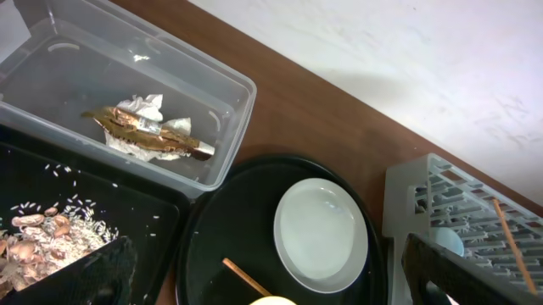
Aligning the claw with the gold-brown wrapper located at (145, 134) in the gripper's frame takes 17.3 cm to the left and 6.8 cm down.
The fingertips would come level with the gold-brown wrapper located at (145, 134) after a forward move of 27.4 cm.
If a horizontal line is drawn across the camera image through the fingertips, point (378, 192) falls above it.
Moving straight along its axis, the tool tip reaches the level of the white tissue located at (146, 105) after 30.3 cm.
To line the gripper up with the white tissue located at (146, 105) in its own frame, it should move 17.7 cm to the left and 3.6 cm down.
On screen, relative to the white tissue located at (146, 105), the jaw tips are lower.
